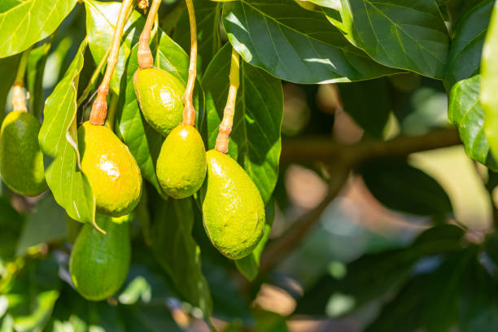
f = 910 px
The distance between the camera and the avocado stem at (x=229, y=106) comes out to 90 centimeters.
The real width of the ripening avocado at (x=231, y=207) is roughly 6 centimeters.
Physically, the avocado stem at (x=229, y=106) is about 10 centimeters in length.
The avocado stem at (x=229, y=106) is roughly 1 centimeter across.
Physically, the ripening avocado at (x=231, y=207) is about 10 centimeters in length.
